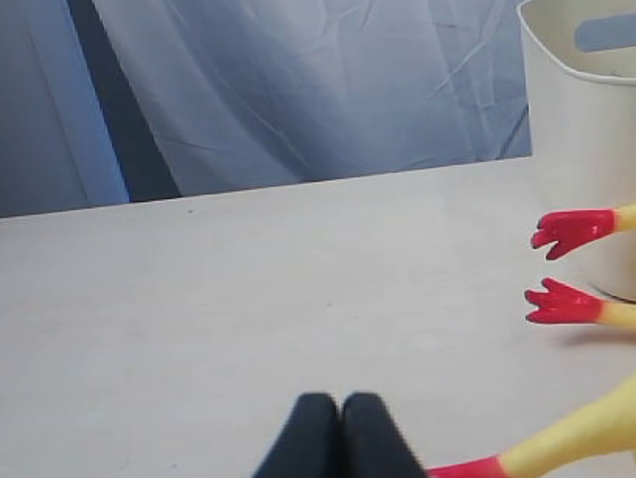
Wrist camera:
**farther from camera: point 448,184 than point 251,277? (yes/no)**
Yes

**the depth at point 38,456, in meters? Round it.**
0.42 m

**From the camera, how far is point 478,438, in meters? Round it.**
0.38 m

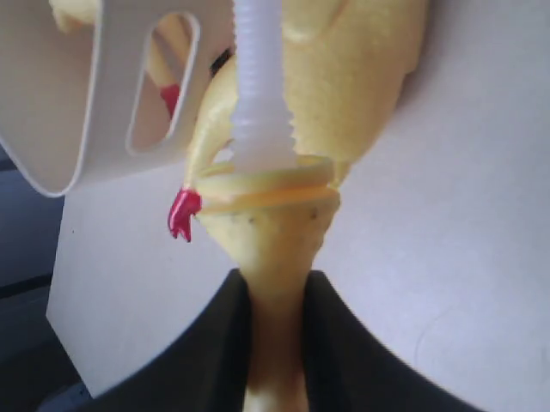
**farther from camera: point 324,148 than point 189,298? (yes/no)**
No

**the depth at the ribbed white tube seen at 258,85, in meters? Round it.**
0.10 m

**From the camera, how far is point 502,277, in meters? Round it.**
0.22 m

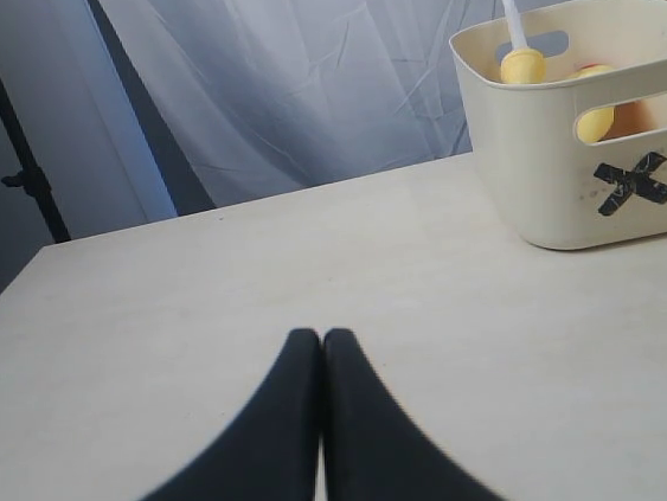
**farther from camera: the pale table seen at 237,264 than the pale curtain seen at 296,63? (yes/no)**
No

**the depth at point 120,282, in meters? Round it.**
0.61 m

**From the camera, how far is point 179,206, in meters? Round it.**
1.03 m

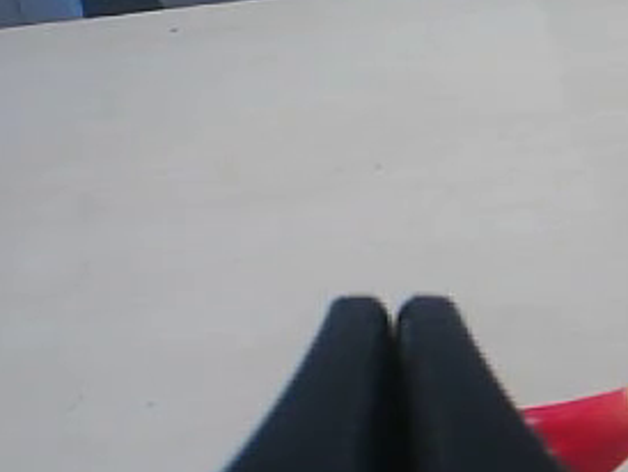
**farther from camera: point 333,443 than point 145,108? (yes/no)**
No

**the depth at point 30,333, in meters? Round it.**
0.46 m

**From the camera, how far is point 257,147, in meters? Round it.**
0.55 m

